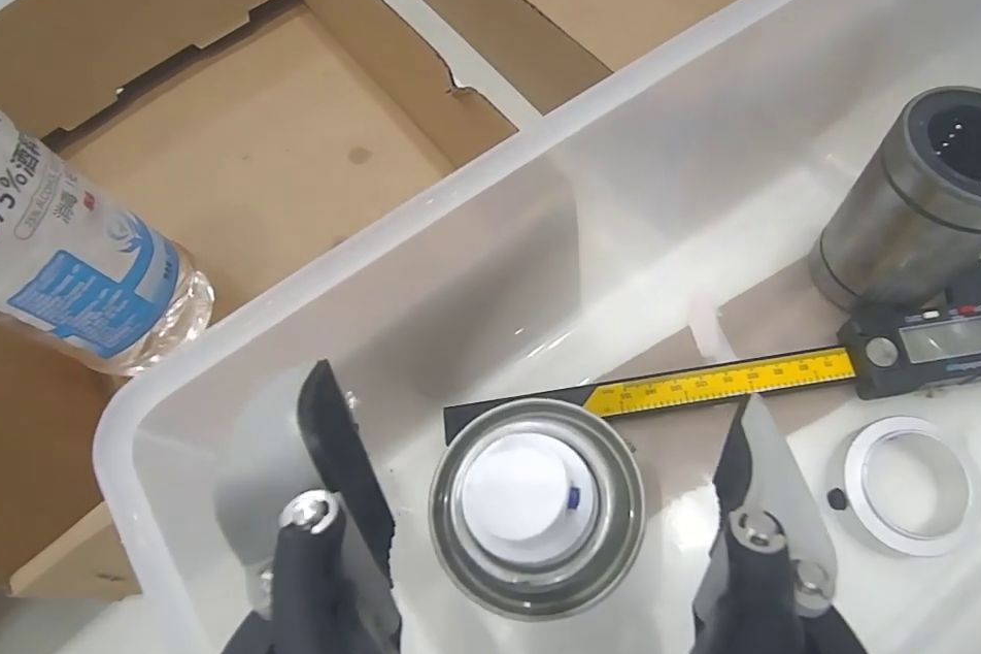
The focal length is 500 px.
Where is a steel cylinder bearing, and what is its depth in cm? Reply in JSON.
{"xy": [931, 211], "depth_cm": 14.8}
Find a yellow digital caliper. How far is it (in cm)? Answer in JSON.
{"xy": [762, 374], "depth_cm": 19.0}
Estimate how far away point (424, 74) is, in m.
0.21
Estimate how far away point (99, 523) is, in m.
0.14
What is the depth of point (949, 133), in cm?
15.4
